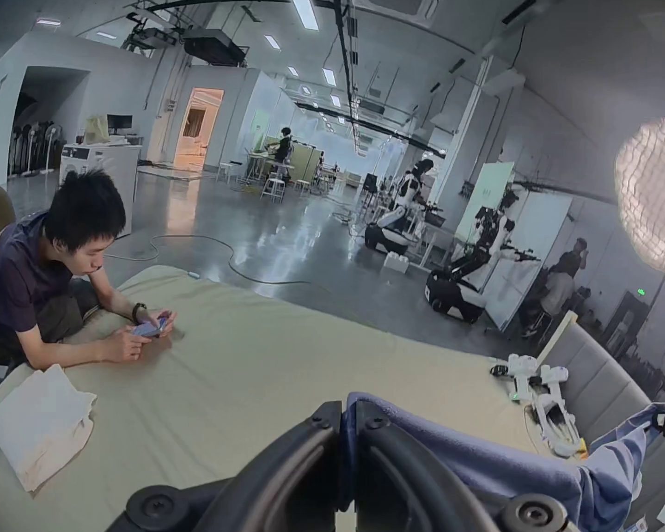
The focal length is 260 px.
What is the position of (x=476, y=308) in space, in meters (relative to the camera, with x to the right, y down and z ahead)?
(1.561, 0.443, 2.539)

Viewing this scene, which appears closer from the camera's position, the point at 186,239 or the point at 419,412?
the point at 419,412

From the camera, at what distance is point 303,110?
20.412 ft

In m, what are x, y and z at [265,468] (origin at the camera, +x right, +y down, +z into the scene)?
(-0.020, 0.056, 0.057)

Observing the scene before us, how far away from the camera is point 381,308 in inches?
91.45

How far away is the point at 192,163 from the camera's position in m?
6.002

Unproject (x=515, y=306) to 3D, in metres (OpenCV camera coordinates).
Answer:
(2.045, 0.406, 2.428)

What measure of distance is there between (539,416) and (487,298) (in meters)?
2.745

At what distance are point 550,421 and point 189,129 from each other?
8.190m

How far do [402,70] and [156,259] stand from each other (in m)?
7.082

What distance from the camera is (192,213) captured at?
3.162 m

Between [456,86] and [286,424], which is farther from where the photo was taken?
[456,86]

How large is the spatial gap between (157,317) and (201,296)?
0.252 m

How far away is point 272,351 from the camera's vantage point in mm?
739

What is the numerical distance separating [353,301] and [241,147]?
5435 mm

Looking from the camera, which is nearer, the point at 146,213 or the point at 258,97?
the point at 146,213

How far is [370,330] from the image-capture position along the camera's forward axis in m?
1.021

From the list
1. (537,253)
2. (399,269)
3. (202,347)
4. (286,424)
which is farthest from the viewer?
(399,269)

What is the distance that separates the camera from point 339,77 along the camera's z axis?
5.808m

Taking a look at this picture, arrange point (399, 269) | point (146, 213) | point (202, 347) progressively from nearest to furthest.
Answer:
point (202, 347) → point (146, 213) → point (399, 269)

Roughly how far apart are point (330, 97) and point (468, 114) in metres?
3.573

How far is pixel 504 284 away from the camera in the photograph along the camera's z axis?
2.797 m

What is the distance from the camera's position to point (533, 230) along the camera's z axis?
2493 mm
